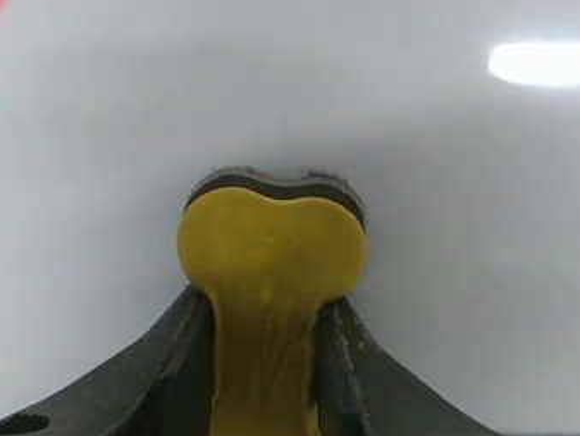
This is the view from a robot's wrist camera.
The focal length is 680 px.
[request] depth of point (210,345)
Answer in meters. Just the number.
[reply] 0.130
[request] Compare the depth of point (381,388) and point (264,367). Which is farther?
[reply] point (264,367)
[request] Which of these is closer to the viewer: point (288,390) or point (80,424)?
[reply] point (80,424)
